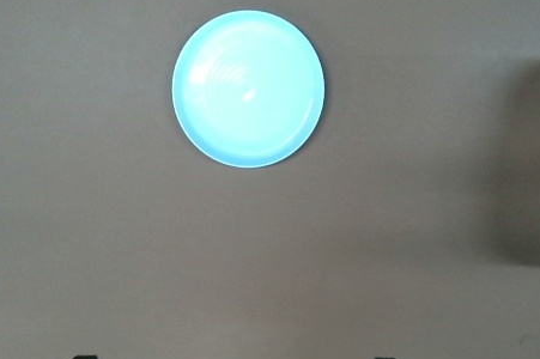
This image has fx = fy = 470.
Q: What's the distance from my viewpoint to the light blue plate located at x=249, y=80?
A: 0.575 metres
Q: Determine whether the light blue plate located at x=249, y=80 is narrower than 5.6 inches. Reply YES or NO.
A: NO
